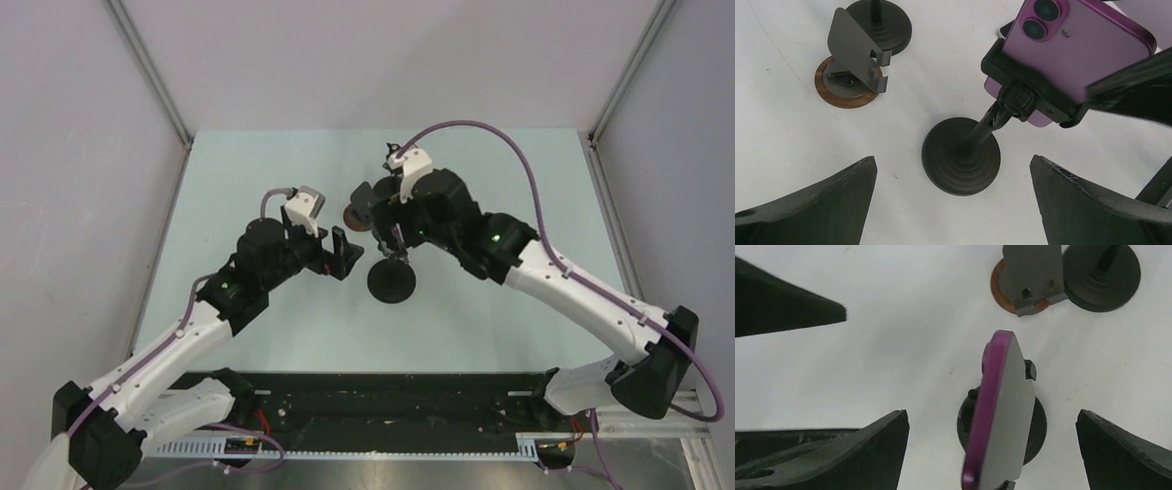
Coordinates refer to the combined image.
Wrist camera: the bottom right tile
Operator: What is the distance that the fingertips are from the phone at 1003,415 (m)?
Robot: Distance is 0.01 metres.
